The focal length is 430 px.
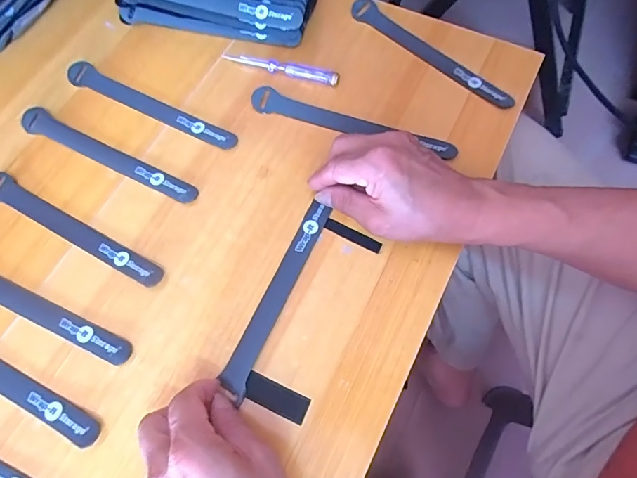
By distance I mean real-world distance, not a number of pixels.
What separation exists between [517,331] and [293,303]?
10.39 inches

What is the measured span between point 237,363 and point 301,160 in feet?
0.611

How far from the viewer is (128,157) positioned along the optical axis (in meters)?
0.401

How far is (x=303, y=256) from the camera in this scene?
0.359 metres

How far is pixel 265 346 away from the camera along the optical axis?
0.335 metres

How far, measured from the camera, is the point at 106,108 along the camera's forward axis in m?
0.425

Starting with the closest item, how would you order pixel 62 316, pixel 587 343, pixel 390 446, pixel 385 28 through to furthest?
pixel 62 316, pixel 587 343, pixel 385 28, pixel 390 446

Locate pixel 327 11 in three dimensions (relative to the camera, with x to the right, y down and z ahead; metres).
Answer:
(0.010, -0.244, 0.459)

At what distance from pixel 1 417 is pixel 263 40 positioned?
0.404 metres

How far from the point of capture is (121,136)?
412 mm

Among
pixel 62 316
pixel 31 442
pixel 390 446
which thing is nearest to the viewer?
pixel 31 442

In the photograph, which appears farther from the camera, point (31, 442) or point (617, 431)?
point (617, 431)

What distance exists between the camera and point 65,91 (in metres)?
0.433

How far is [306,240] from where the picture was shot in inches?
14.27

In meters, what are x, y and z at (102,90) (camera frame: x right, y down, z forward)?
(-0.219, -0.151, 0.434)

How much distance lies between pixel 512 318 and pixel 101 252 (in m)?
0.410

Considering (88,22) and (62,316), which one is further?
(88,22)

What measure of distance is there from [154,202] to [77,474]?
0.216m

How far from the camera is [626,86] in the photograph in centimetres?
103.8

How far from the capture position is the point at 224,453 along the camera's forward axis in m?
0.249

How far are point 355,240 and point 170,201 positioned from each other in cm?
16.8

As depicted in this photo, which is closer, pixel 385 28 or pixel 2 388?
pixel 2 388

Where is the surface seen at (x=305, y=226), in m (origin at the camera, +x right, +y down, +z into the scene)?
(-0.011, -0.010, 0.367)
